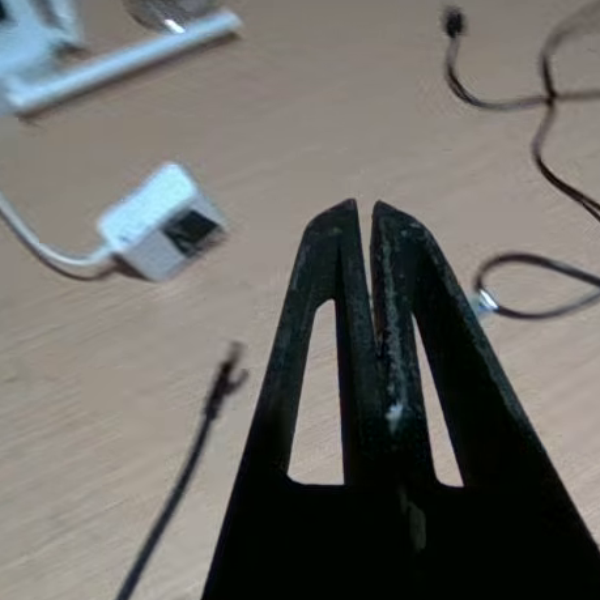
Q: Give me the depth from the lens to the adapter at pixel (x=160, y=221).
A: 484 millimetres
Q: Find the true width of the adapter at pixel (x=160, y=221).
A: 63 millimetres
